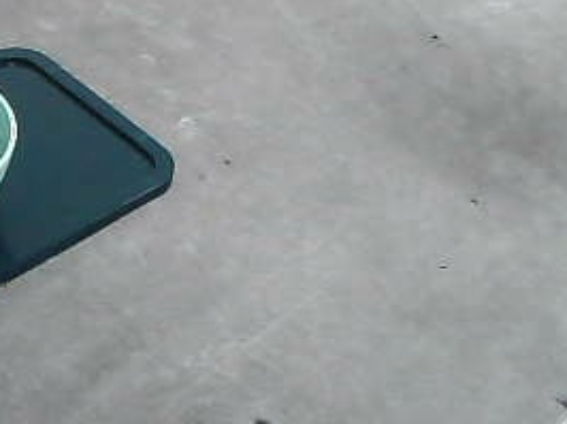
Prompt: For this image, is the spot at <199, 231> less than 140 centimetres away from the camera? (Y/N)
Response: Y

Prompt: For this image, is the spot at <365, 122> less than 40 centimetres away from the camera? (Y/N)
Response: N

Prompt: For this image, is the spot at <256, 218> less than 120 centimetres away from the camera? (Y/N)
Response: Y

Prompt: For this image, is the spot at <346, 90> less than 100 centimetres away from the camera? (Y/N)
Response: Y

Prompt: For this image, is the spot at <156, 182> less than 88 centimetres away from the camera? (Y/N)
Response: Y

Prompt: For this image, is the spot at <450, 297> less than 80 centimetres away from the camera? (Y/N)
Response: Y

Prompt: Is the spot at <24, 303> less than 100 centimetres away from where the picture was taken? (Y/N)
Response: Y

